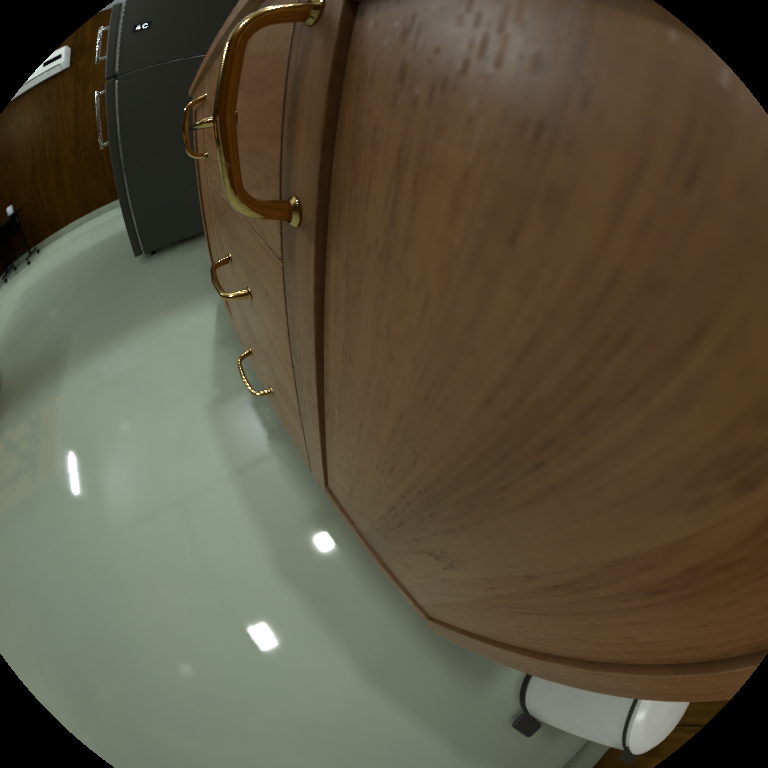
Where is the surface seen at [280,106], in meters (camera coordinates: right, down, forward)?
(-0.063, -0.170, 0.104)

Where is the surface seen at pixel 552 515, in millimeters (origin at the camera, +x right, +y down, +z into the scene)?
(68, 53, 91)

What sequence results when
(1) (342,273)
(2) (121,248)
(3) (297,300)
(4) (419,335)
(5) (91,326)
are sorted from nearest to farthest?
1. (4) (419,335)
2. (1) (342,273)
3. (3) (297,300)
4. (5) (91,326)
5. (2) (121,248)

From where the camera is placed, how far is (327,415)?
288mm

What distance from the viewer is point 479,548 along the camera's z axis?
148mm

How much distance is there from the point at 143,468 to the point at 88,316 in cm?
99.0

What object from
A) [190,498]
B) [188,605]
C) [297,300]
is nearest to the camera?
[297,300]

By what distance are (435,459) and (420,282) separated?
0.306 feet

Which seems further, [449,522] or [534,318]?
[449,522]

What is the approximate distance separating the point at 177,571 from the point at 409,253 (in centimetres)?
74.0

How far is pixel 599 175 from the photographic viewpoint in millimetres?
38

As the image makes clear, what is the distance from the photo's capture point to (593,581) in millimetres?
79

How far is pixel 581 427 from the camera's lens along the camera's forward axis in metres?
0.071

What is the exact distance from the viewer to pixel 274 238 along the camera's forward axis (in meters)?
0.191

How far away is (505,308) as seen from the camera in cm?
7.8

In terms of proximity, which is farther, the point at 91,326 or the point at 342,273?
the point at 91,326

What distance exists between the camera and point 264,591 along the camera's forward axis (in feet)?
1.465

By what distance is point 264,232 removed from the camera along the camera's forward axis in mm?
206

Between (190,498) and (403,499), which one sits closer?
(403,499)

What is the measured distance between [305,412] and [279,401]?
0.190m

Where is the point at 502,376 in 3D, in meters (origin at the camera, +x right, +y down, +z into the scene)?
(0.040, -0.003, 0.090)

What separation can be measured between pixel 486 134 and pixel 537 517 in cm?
13.9

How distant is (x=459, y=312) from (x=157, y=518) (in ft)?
2.530
